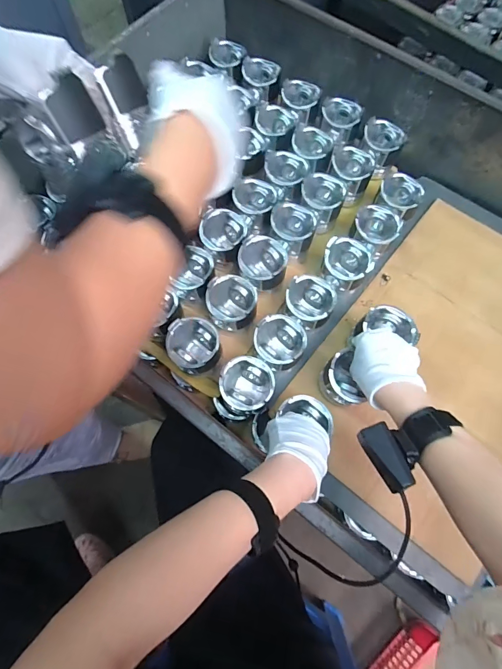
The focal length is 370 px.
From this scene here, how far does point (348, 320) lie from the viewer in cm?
66.6

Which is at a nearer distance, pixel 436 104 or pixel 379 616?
pixel 436 104

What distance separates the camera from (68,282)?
178mm

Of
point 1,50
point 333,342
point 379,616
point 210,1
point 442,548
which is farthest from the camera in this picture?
point 379,616

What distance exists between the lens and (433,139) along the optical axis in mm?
729

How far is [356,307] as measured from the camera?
68.7cm

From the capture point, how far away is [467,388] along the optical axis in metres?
0.625

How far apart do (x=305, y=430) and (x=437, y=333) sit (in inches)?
13.96

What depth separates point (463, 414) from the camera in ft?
2.027

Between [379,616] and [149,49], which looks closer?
[149,49]

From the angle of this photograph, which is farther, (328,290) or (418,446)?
(328,290)

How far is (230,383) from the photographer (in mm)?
611

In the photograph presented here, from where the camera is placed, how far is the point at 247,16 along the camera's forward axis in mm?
775

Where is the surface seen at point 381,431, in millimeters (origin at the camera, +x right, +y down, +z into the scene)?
(143, 107, 409)

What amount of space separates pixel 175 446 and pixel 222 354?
0.611 feet

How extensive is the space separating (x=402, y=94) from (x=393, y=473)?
68.8cm

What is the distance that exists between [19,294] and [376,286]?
25.35 inches

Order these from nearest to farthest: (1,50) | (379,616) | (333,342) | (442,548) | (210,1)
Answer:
(1,50) → (442,548) → (333,342) → (210,1) → (379,616)

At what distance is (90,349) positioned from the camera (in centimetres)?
19.6

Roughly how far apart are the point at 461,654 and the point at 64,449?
601mm

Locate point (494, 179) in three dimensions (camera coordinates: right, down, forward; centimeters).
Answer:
(47.3, -30.1, 72.4)

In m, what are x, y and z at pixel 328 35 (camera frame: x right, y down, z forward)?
(0.150, -0.577, 0.718)

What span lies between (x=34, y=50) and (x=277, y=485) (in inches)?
18.20
